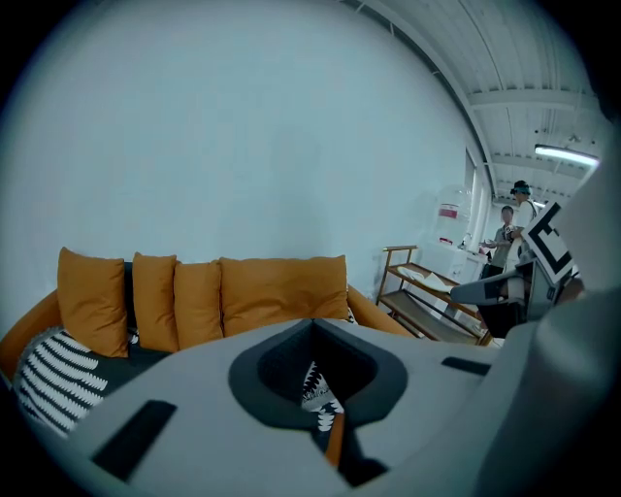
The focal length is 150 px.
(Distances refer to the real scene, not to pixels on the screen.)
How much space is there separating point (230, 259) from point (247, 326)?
9.62 inches

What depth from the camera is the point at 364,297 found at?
694 mm

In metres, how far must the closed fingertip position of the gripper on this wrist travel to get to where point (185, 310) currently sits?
0.509

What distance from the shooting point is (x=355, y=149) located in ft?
2.074

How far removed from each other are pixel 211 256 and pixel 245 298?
22.8cm

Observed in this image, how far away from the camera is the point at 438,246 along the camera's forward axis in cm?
92.1

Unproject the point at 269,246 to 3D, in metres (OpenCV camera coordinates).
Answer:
(-0.176, -0.011, 0.608)

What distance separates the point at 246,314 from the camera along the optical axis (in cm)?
45.7

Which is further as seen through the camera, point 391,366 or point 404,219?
point 404,219

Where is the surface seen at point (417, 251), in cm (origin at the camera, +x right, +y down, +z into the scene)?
(90.8, 2.8, 108.2)

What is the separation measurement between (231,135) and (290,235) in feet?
1.526

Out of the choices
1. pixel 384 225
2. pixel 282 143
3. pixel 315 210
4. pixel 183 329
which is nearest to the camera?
pixel 183 329

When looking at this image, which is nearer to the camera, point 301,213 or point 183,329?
point 183,329

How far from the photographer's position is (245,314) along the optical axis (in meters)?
0.456

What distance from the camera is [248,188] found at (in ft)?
1.672

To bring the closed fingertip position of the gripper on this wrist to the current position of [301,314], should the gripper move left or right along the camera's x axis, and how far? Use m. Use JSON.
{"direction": "left", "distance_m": 0.044}

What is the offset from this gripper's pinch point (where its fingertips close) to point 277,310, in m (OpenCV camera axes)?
(-0.124, 0.166, 0.382)

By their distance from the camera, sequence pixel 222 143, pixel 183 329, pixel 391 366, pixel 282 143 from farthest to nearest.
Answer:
1. pixel 282 143
2. pixel 222 143
3. pixel 183 329
4. pixel 391 366

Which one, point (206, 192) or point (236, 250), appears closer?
point (206, 192)

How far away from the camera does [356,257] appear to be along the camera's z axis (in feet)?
2.750

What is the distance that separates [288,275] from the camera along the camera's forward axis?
1.695 feet

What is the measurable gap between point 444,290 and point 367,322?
15.12 inches

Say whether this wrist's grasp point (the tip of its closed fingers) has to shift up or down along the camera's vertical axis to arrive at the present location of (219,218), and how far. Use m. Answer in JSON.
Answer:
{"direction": "up", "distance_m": 0.166}

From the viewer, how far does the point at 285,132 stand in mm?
494

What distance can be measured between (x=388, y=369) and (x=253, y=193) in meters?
0.598

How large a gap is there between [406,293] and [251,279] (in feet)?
3.430

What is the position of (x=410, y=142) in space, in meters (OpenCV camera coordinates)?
(0.682, -0.725, 0.749)
